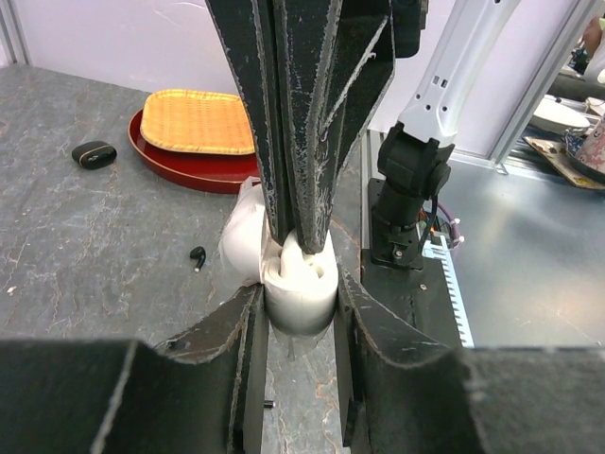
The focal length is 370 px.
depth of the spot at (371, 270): 47 centimetres
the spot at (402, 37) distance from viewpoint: 13 centimetres
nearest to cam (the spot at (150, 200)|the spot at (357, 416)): The spot at (357, 416)
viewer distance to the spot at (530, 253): 56 centimetres
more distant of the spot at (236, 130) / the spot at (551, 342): The spot at (236, 130)
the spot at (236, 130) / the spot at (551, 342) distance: 55 centimetres
